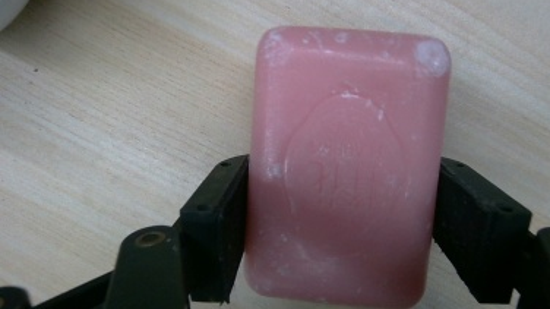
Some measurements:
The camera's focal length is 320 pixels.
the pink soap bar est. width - 48 millimeters
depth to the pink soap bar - 76 millimeters
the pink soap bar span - 69 millimeters
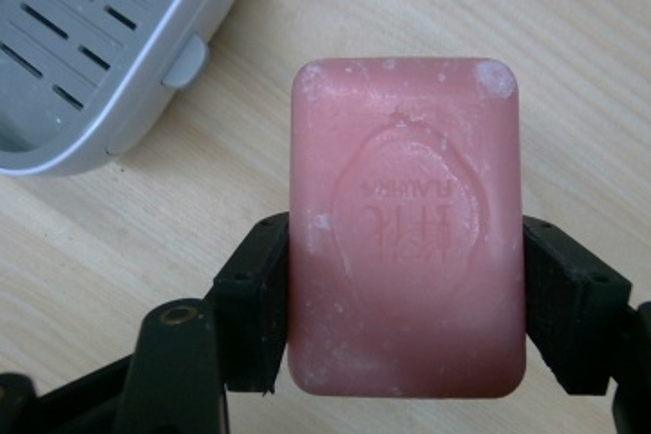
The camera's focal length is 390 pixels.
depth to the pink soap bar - 83 millimeters
